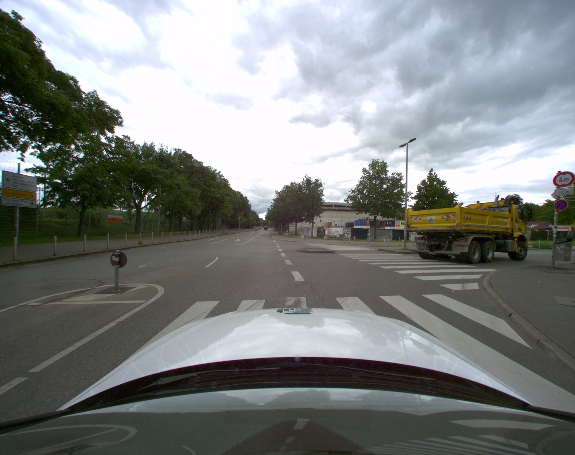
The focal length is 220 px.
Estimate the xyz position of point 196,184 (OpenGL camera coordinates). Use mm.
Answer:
(-18435, 8041, -41766)

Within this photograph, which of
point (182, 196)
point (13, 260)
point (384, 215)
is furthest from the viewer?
point (182, 196)

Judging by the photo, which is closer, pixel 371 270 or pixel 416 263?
pixel 371 270

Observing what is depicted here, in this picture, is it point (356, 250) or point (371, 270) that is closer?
point (371, 270)

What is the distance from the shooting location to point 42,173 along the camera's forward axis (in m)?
18.7

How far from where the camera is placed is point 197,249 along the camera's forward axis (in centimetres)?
1557

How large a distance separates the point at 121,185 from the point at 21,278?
1822 centimetres

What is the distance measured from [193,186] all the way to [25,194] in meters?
28.2

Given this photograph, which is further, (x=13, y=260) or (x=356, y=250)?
(x=356, y=250)

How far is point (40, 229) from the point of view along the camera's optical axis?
60.4 feet

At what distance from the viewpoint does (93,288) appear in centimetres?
538

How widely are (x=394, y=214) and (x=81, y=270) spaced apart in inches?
1140

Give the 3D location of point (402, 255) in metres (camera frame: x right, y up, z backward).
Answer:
(6.86, -1.77, -13.31)

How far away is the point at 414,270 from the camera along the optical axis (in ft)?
25.6

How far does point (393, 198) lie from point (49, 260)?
30.0 metres

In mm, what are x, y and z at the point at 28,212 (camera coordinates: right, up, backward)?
(-22335, 1137, -18255)

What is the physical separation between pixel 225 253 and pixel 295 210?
2484 cm

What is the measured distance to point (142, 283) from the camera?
234 inches

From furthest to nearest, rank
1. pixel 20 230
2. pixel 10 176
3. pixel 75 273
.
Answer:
pixel 20 230
pixel 10 176
pixel 75 273

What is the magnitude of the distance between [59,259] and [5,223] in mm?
12209

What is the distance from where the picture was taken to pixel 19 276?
22.0 ft

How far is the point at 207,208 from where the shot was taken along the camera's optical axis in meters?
49.8

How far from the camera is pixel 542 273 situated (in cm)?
706
